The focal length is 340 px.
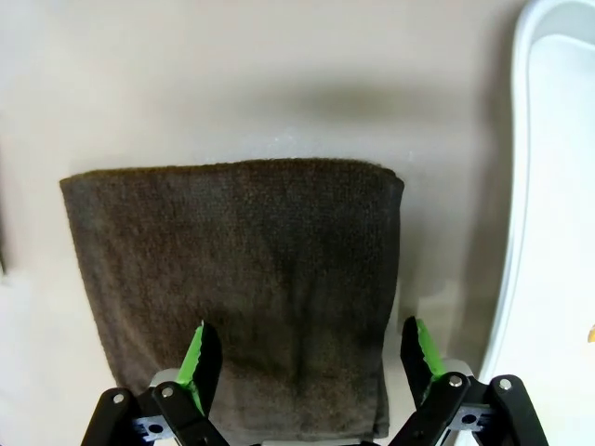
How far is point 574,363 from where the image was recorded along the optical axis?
5.72 inches

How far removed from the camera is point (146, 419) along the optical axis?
84mm

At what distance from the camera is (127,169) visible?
15.0cm

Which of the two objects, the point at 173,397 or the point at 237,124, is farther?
the point at 237,124

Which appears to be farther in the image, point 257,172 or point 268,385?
point 268,385

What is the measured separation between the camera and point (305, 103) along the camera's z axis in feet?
0.436

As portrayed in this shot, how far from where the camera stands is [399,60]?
0.123 metres

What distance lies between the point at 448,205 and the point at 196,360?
0.118 m

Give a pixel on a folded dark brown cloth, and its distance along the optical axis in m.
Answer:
(232, 260), 0.148 m

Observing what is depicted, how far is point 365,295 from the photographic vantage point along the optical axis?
5.61 inches

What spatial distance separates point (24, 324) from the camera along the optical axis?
19.4 cm

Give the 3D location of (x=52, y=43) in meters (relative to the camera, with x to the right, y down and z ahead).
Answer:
(-0.140, -0.106, 0.137)

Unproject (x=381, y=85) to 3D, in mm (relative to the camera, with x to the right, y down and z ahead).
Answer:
(34, -58, 127)

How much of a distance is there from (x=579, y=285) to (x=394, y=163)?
12.3 cm

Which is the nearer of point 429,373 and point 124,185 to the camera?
point 429,373

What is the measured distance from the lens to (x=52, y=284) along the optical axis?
0.177m

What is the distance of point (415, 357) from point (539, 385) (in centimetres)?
12.1

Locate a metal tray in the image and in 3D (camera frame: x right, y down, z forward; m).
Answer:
(521, 232), at (0.082, 0.001, 0.107)

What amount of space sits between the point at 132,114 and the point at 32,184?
0.290ft
